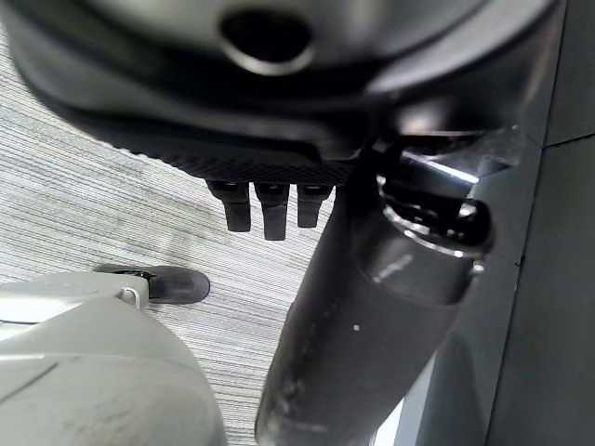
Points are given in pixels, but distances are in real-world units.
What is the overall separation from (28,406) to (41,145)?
57.6 centimetres

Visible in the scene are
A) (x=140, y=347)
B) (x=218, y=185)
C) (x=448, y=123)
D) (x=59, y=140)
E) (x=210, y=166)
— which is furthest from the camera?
(x=59, y=140)

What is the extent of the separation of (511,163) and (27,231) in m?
0.663

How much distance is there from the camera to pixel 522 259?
0.733 meters

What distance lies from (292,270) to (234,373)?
0.835 ft

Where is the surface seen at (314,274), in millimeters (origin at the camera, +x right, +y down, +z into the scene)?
(1, 12, 81)

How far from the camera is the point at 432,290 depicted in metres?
0.062

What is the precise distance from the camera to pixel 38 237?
0.475 meters

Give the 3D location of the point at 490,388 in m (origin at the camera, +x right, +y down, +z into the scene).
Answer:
(0.444, 0.387, 0.696)

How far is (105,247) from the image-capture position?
1.678 ft

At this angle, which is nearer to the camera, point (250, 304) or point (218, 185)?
point (218, 185)

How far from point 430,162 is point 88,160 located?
0.620m

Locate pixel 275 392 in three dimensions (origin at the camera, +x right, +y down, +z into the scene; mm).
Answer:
(-12, 52, 91)

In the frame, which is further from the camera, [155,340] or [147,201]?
[147,201]

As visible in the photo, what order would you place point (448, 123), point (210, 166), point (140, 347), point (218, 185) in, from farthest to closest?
point (140, 347) → point (218, 185) → point (210, 166) → point (448, 123)

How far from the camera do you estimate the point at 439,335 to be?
2.76 inches

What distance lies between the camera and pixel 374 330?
0.069 m

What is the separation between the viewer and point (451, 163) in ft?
0.209

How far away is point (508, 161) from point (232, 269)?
1.958 feet

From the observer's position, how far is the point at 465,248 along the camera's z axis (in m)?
0.061

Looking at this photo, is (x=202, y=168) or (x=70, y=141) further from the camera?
(x=70, y=141)

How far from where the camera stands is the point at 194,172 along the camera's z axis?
7.7 centimetres

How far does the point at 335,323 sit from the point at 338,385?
0.019m
